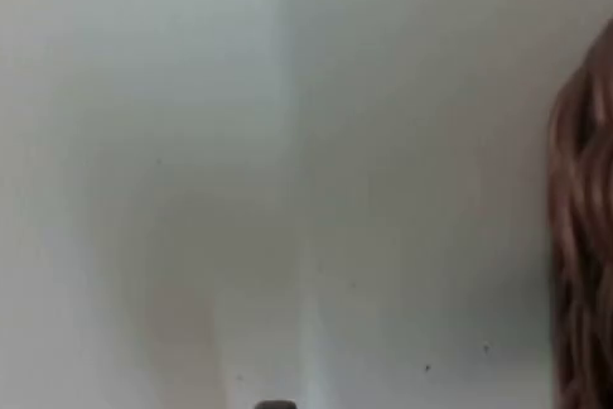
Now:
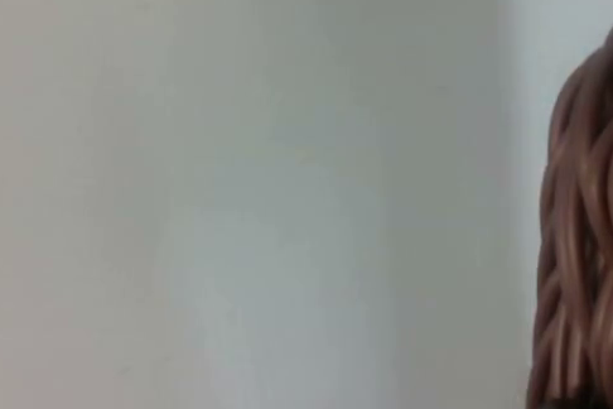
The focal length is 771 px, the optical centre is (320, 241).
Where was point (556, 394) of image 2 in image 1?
moved
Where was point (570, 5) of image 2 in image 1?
out of view
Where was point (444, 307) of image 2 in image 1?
out of view
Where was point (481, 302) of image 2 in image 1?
out of view
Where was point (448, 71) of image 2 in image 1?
out of view
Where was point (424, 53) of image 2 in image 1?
out of view
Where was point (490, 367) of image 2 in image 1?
out of view
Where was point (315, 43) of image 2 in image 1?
out of view
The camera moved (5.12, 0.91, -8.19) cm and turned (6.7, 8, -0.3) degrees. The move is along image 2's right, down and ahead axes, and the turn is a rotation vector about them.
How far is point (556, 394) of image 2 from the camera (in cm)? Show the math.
Match in image 1: it moved, so can't triangulate
Depth by eye ~ 13.5 cm
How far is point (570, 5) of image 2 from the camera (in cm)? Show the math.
Match in image 1: out of view, so can't triangulate
Depth by eye ~ 29.0 cm
